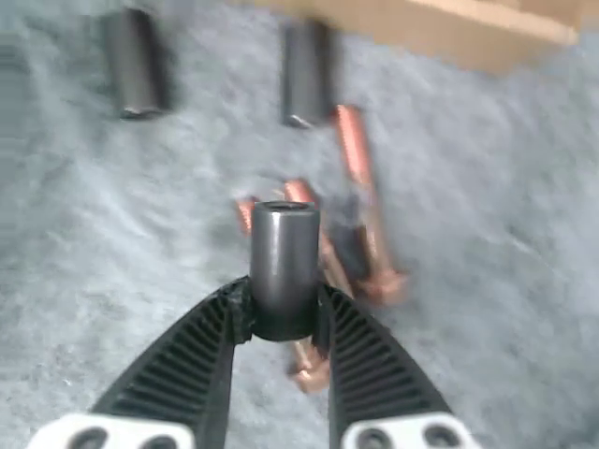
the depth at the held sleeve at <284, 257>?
Approx. 11.7 cm
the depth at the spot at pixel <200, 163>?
Approx. 16.7 cm
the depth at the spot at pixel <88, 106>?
Approx. 16.6 cm
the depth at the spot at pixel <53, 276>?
Approx. 16.7 cm
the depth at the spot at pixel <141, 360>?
Approx. 9.3 cm
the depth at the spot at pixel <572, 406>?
Approx. 17.1 cm
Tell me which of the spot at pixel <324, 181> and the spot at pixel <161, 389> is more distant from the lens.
The spot at pixel <324, 181>
